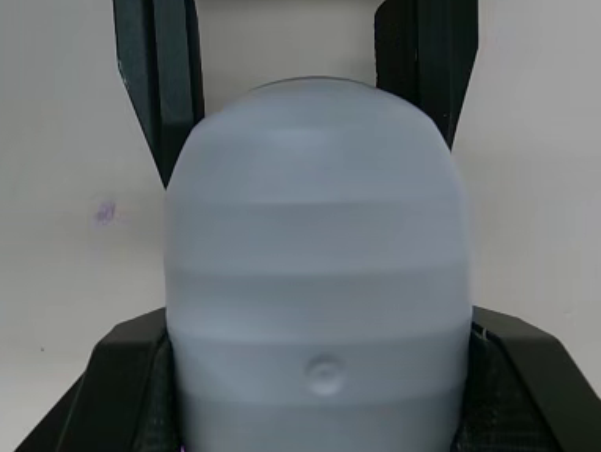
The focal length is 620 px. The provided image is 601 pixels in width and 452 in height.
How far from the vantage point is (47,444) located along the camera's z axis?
0.203 feet

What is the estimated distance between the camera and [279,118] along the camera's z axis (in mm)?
79

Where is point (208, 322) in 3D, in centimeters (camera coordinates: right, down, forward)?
(-1.2, 1.2, 7.7)

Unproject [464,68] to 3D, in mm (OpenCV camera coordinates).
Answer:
(31, -30, 122)

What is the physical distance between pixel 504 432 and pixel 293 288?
3.0 cm

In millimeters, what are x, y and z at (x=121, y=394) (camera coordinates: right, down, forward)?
(-20, 19, 68)

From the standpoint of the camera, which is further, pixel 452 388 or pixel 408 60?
pixel 408 60

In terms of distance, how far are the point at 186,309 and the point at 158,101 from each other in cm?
5.7

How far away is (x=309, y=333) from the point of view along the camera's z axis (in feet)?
0.244

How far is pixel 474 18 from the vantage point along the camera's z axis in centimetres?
12.2

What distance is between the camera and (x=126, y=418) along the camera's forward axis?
64 millimetres

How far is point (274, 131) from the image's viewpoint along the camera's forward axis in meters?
0.079

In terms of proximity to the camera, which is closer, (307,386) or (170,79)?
(307,386)

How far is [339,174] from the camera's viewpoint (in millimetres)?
76

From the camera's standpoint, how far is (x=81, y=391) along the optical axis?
0.222ft

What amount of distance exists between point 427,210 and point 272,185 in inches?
0.77

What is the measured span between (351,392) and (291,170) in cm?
2.8

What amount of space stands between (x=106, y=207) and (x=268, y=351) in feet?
0.364

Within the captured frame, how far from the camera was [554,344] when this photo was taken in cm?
7.6

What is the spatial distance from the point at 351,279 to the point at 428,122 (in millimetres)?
28
